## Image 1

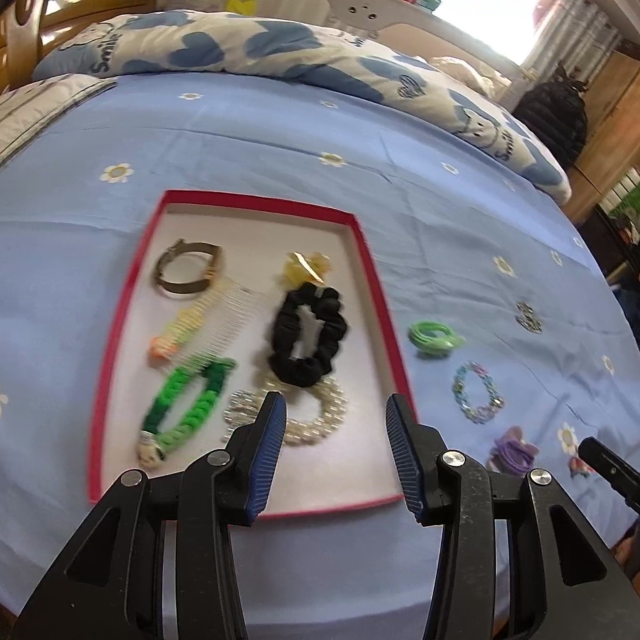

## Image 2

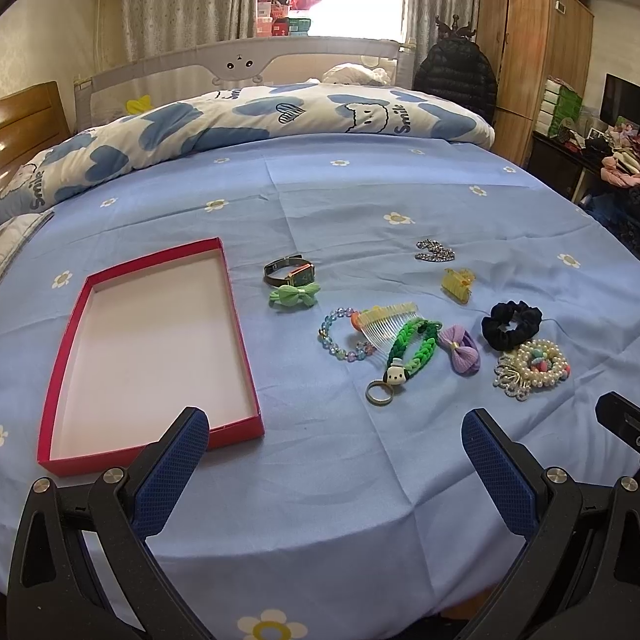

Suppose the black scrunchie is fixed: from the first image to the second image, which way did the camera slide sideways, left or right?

left

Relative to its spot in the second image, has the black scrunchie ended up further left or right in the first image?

left

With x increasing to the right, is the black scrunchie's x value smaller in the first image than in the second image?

yes

